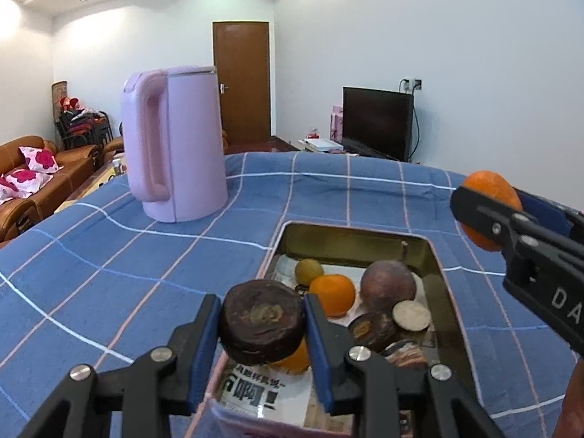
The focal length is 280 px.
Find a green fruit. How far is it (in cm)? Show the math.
Position in the image: (307, 270)
Endpoints: (296, 280), (318, 262)
Size in the image = sqrt((318 - 296)^2 + (280 - 262)^2) = 28 px
Actual size ≈ 2.6 cm
Distance = focal length * actual size / size in the image = 280 * 2.6 / 28 = 26.0 cm
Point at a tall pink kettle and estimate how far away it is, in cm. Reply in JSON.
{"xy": [169, 109], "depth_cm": 30.4}
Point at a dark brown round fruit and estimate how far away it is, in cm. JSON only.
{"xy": [262, 325], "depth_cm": 10.2}
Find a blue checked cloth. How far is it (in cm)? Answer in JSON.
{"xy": [99, 285], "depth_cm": 25.0}
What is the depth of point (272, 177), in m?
0.44
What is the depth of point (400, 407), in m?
0.06
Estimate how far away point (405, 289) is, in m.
0.19
